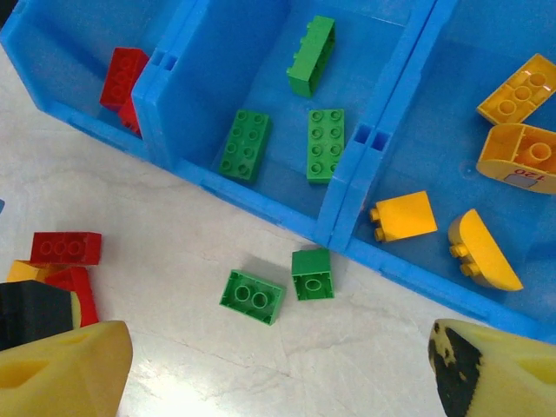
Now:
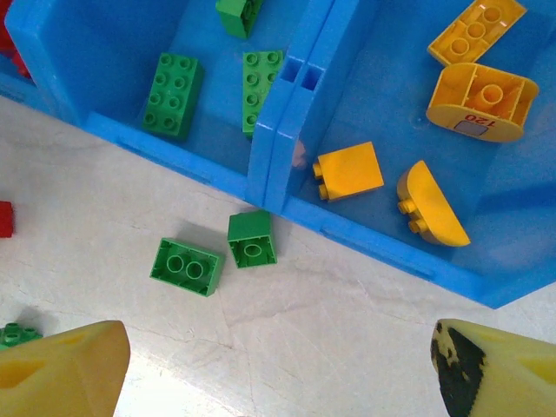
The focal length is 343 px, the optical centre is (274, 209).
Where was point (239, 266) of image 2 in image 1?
[299, 298]
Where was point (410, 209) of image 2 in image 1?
[462, 253]
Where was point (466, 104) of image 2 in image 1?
[515, 160]
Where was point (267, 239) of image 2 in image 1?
[327, 275]
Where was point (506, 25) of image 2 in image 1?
[551, 89]
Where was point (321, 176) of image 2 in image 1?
[378, 220]
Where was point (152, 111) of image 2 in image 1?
[228, 158]
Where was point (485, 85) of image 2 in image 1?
[533, 143]
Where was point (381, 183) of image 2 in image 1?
[435, 229]
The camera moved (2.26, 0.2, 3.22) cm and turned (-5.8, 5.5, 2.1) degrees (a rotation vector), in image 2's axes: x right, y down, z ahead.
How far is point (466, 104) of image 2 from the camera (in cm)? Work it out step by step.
In image 1: (515, 160)
Lens distortion: small
Corrected for the turn = (515, 160) rotated by (5.8, -5.5, -2.1) degrees = (471, 120)
Parallax in y = 120 - 104 = 16 px
Pixels from centre = 120 - 209 = -89 px
Depth = (focal length * move down - pixels from centre * move ahead) / parallax = (343 * 0.2 - (-89) * 3.22) / 16 = (68.6 - (-286.58)) / 16 = 355.18 / 16 = 22.2 cm
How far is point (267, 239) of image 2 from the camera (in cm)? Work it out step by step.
In image 1: (327, 275)
Lens distortion: small
Corrected for the turn = (327, 275) rotated by (5.8, -5.5, -2.1) degrees = (295, 238)
Parallax in x = 295 - 267 = 28 px
Pixels from centre = 295 - 274 = 21 px
Depth = (focal length * move right - pixels from centre * move ahead) / parallax = (343 * 2.26 - 21 * 3.22) / 28 = (775.18 - 67.62) / 28 = 707.56 / 28 = 25.3 cm
